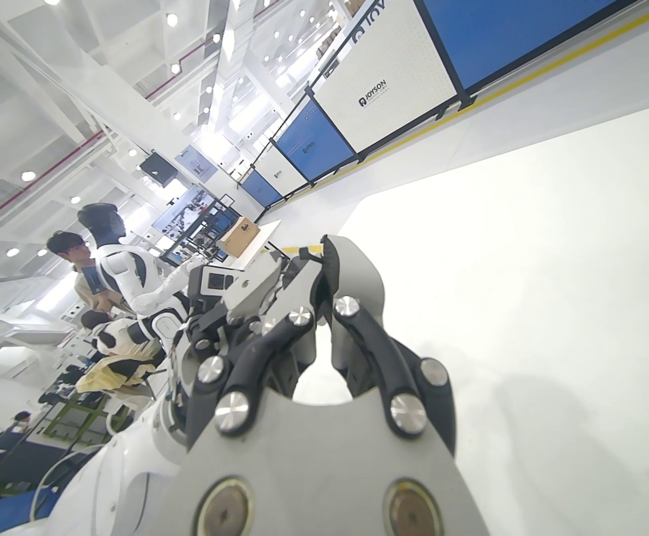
**What distance is the spot at pixel (357, 123) from the camera at? Measure in m. A rough figure will do.**
2.7

**What distance is the spot at pixel (535, 316) from the camera at? Measure in m. A rough figure will do.**
0.2

**What distance is the spot at pixel (527, 61) from the camera at? Measure in m. A rough figure will do.**
1.7

